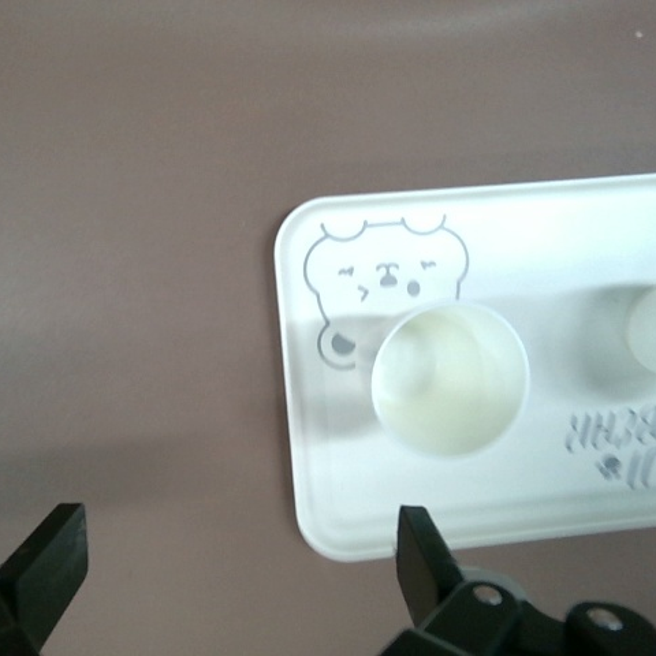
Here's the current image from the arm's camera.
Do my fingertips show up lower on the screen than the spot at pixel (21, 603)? No.
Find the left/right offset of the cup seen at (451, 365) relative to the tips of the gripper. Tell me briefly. Maybe 121 mm to the right.
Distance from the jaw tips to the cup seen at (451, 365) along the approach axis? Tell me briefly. Around 172 mm to go.
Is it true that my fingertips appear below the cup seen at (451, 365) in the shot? Yes.
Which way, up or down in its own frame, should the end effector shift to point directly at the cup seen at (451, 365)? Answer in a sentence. Shift up.
